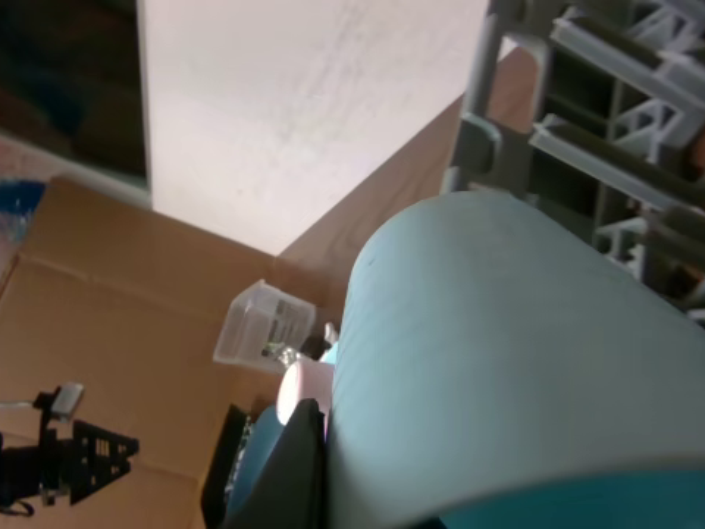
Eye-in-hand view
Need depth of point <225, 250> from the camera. 50.8 inches.
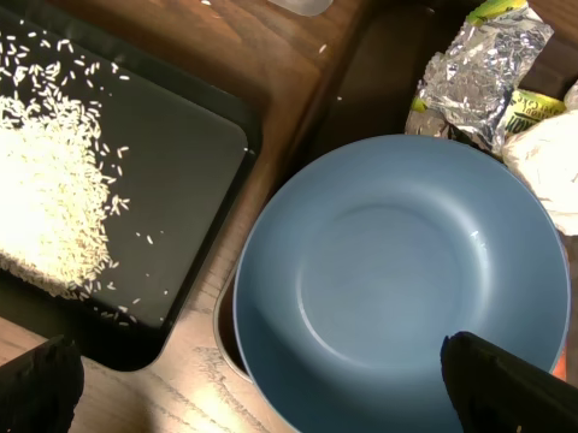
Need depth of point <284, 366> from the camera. 10.4 inches.
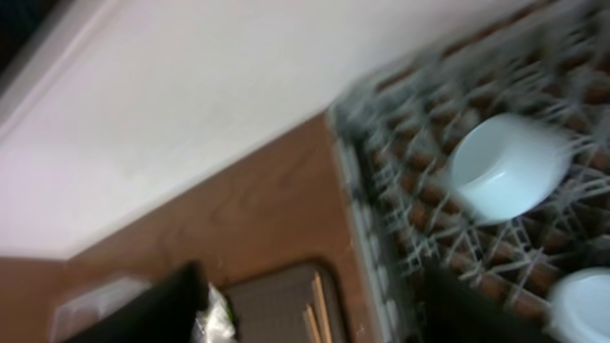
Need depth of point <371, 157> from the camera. 19.3 inches.
